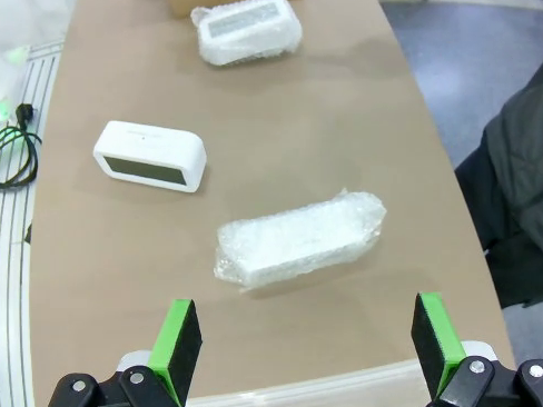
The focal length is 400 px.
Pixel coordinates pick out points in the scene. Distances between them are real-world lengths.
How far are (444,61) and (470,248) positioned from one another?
1628mm

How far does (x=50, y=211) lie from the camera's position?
1.688ft

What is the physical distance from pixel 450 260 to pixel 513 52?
1974 mm

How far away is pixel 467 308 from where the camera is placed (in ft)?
1.456

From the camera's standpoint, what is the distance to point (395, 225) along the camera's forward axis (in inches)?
19.42

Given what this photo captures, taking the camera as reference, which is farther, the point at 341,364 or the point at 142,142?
the point at 142,142

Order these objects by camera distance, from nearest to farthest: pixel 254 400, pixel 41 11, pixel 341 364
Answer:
pixel 254 400 → pixel 341 364 → pixel 41 11

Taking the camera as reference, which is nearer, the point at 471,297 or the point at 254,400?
the point at 254,400

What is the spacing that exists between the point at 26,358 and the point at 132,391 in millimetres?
630

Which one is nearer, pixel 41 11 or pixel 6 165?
pixel 6 165

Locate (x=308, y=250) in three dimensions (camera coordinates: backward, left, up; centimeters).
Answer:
(-40.5, -3.7, -4.8)

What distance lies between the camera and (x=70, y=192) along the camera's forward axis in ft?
1.723

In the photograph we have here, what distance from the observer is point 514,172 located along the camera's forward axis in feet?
1.839

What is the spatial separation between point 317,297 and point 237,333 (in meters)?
0.100

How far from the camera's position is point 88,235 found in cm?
49.8

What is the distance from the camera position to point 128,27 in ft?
2.185

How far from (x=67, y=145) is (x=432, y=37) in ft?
6.220

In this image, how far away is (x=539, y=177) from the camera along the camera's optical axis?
0.512 metres

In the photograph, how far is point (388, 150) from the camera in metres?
0.539

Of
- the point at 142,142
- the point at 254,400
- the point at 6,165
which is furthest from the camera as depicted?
the point at 6,165

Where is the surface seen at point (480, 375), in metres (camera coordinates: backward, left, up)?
(-0.085, -0.051, -0.043)

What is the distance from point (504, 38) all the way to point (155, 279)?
7.446 ft

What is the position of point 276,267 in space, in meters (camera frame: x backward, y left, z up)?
(-0.407, -0.005, -0.064)
